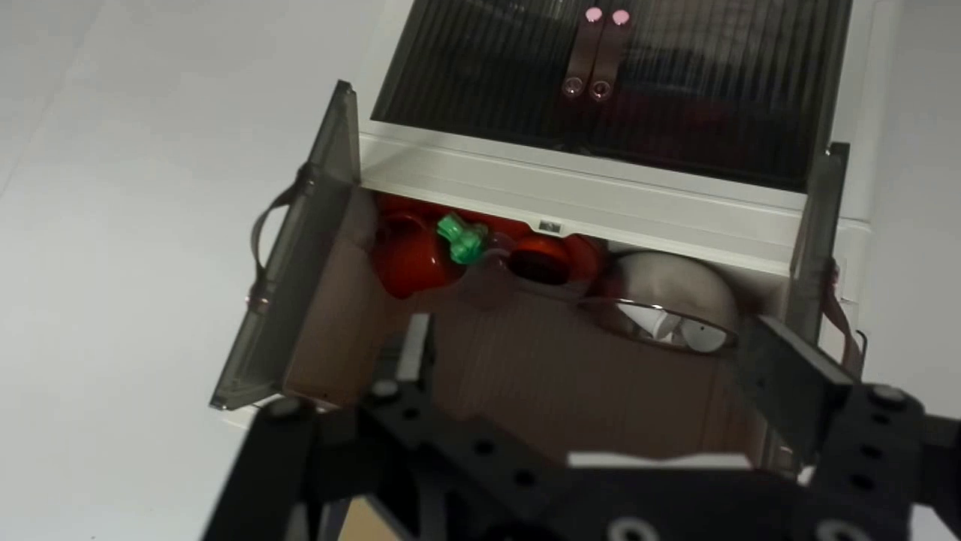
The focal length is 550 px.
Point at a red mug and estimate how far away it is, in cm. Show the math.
Location: (415, 267)
Opposite edges: (391, 212), (429, 288)
Size in the image = sqrt((429 - 391)^2 + (288 - 212)^2) = 85 px
True size: about 9.7 cm
Depth = focal length * true size / size in the image = 550 * 9.7 / 85 = 62.8 cm
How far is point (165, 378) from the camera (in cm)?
82.4
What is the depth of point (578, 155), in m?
0.473
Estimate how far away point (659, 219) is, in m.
0.444
